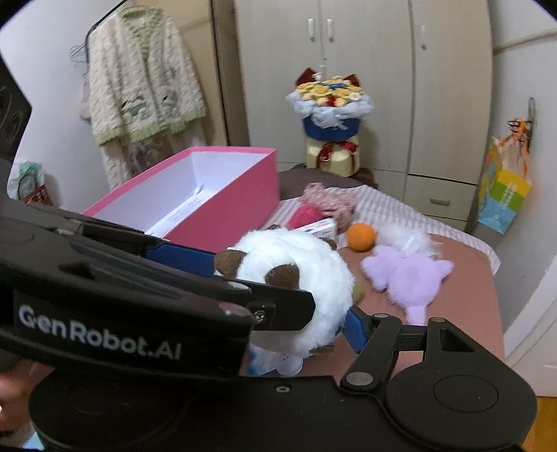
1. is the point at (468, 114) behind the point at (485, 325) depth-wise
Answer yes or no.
Yes.
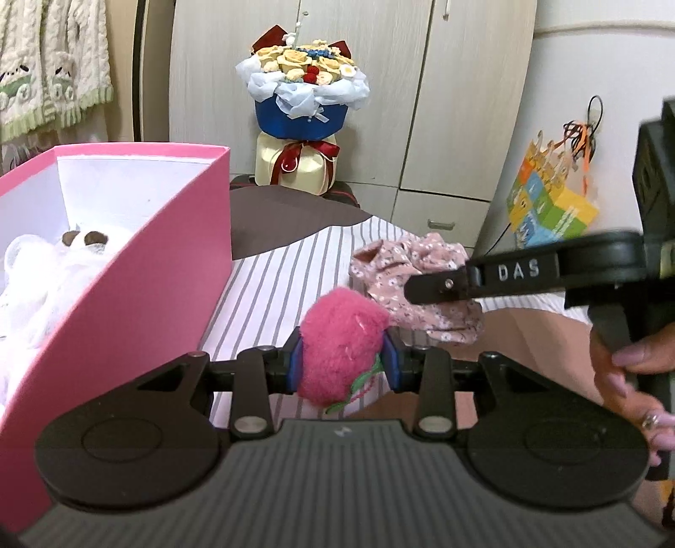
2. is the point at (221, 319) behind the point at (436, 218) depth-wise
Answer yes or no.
No.
